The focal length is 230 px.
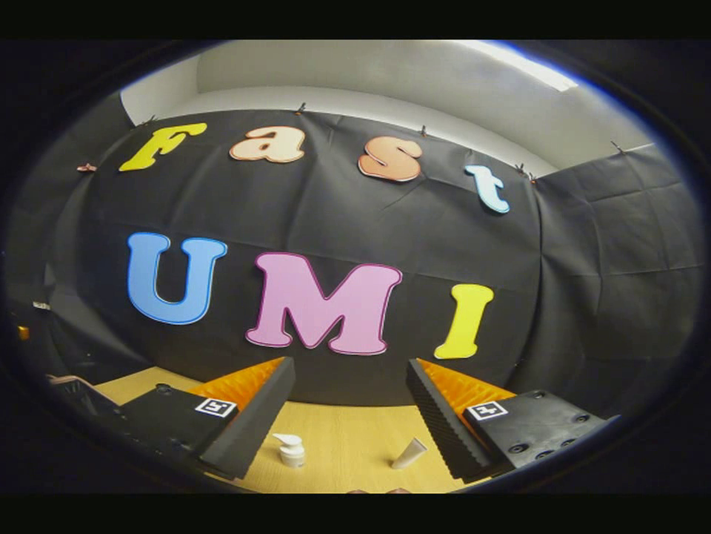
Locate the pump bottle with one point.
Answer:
[289, 449]

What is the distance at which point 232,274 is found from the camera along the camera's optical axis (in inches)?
20.28

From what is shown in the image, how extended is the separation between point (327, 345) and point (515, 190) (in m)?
0.99

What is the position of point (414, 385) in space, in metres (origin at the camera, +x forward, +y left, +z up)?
(0.118, -0.038, -0.083)

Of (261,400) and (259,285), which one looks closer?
(261,400)

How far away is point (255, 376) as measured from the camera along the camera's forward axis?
0.10 meters

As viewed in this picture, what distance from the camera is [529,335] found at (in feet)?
2.11

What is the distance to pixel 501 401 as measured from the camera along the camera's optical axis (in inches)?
2.41

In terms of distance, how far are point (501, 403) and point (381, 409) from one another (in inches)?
30.43

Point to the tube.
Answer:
[410, 452]

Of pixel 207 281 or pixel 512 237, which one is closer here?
pixel 207 281

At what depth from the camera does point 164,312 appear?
1.510ft

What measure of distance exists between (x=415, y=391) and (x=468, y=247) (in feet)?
2.05

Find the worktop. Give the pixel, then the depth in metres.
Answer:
(349, 437), 0.455 metres

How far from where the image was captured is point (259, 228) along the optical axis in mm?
534

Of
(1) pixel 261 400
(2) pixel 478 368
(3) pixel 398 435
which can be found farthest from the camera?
(2) pixel 478 368

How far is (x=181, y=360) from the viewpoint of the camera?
1.568 ft

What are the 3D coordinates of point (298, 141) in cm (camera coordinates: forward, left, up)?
(57.3, 17.2, 45.4)

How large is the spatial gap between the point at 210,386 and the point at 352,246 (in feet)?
1.68

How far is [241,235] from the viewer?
0.52 m
